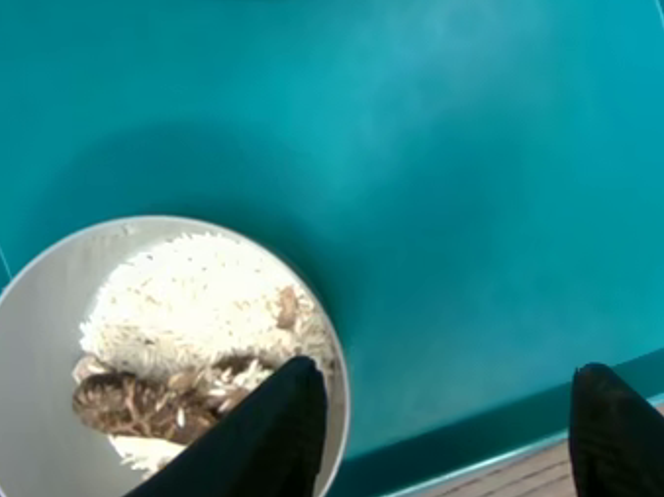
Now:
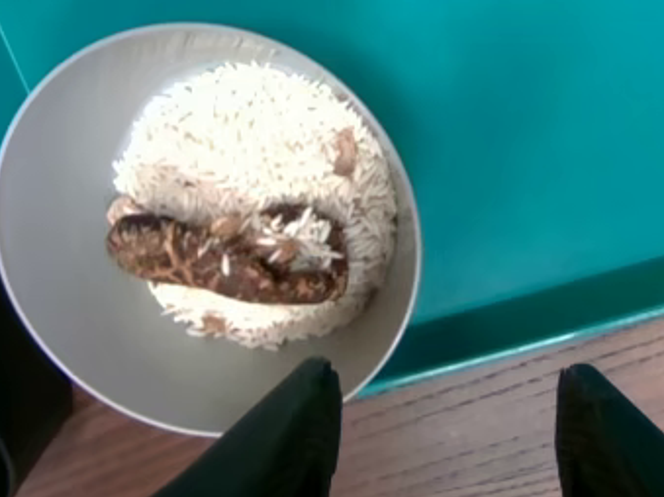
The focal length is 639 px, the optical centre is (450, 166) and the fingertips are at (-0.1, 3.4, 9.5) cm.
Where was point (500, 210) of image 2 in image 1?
[425, 350]
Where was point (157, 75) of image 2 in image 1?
[123, 248]
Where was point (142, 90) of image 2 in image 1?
[109, 262]
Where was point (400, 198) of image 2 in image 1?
[334, 346]
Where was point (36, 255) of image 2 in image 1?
[8, 416]
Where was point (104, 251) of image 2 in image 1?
[70, 409]
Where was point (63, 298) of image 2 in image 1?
[31, 457]
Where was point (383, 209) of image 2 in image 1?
[321, 355]
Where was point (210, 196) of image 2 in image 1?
[168, 352]
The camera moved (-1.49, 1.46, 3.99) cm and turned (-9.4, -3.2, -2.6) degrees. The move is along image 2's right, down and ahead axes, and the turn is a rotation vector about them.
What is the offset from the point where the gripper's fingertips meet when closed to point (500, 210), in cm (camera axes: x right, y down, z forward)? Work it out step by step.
Match in image 1: (425, 350)
Lens distortion: small
With the camera's turn undone = (425, 350) rotated by (9.4, 3.2, 2.6) degrees = (455, 240)
Shift in x = 455 − 500 = -45 px
Pixels from centre = 455 − 450 = 5 px
Depth = (focal length × move right − pixels from centre × move ahead) / shift = (639 × (-1.49) − 5 × 3.99) / (-45) = (-952.11 − 19.95) / (-45) = -972.06 / (-45) = 21.6 cm
Right of the camera = (x − centre x) × depth / focal length = (500 − 450) × 21.6 / 639 = 1.7 cm
Down from the camera = (y − centre y) × depth / focal length = (210 − 166) × 21.6 / 639 = 1.5 cm
Offset = (right, down, depth) − fingertips = (1.7, 1.5, 21.6) − (-0.1, 3.4, 9.5) = (1.8, -1.9, 12.1) cm
Between the fingers? no
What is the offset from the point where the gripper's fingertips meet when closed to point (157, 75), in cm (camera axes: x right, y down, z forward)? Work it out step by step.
Match in image 1: (123, 248)
Lens distortion: small
With the camera's turn undone = (123, 248) rotated by (9.4, 3.2, 2.6) degrees = (168, 128)
Shift in y = 128 − 75 = 53 px
Pixels from centre = 128 − 166 = -38 px
Depth = (focal length × move down − pixels from centre × move ahead) / shift = (639 × 1.46 − (-38) × 3.99) / 53 = (932.94 − (-151.62)) / 53 = 1084.56 / 53 = 20.5 cm
Right of the camera = (x − centre x) × depth / focal length = (157 − 450) × 20.5 / 639 = -9.4 cm
Down from the camera = (y − centre y) × depth / focal length = (75 − 166) × 20.5 / 639 = -2.9 cm
Offset = (right, down, depth) − fingertips = (-9.4, -2.9, 20.5) − (-0.1, 3.4, 9.5) = (-9.3, -6.3, 11.0) cm
Between the fingers? no
